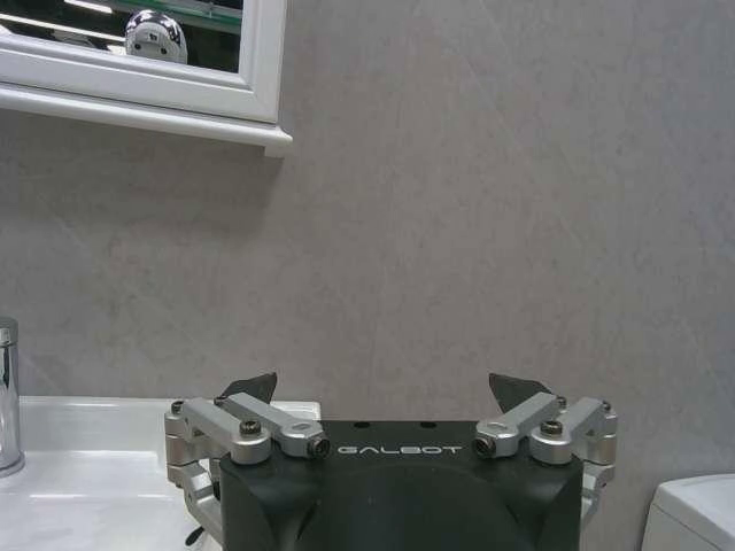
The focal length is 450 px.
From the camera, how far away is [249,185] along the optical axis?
25.12 inches

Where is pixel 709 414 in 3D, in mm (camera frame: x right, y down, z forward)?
(717, 282, 915)

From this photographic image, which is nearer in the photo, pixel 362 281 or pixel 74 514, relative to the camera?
pixel 74 514

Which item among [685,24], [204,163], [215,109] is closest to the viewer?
[215,109]

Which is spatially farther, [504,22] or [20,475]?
[504,22]

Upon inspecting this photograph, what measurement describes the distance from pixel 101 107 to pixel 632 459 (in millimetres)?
1072

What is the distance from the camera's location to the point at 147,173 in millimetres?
606

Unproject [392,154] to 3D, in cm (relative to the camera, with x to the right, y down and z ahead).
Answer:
(4.8, -18.8, 68.2)

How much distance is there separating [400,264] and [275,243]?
0.197 meters

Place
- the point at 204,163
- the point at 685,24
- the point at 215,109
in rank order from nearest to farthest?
the point at 215,109, the point at 204,163, the point at 685,24

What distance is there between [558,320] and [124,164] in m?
0.733

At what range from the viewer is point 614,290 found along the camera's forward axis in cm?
81.5

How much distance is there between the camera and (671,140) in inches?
31.25

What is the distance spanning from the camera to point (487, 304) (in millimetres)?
760

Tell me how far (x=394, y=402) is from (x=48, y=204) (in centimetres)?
58.0

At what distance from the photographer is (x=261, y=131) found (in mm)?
526

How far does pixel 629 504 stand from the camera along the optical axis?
91.2cm

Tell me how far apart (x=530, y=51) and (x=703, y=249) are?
1.675 feet

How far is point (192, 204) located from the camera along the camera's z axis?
62.4cm

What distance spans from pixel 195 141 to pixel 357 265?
0.949ft

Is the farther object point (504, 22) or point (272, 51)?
point (504, 22)

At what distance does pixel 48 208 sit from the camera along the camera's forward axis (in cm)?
58.6

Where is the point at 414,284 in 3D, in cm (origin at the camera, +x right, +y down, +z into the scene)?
(8.5, 1.0, 72.3)
